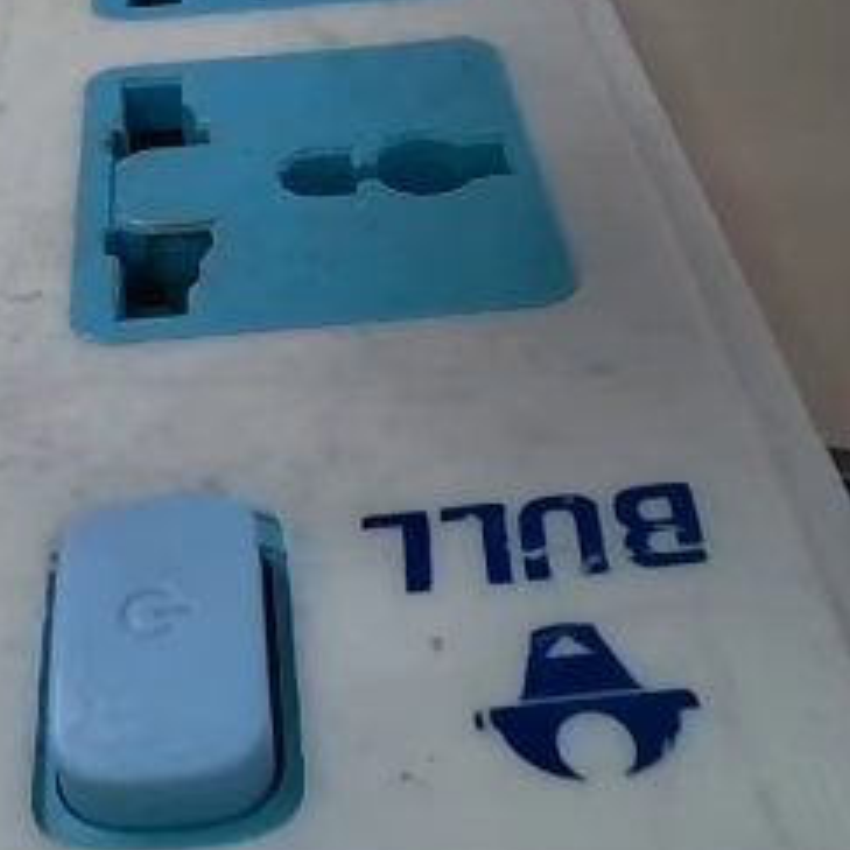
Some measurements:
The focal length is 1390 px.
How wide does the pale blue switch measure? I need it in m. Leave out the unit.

0.010

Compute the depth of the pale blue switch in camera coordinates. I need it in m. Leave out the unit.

0.064

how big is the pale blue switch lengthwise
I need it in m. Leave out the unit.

0.016

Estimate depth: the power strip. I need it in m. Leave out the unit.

0.076

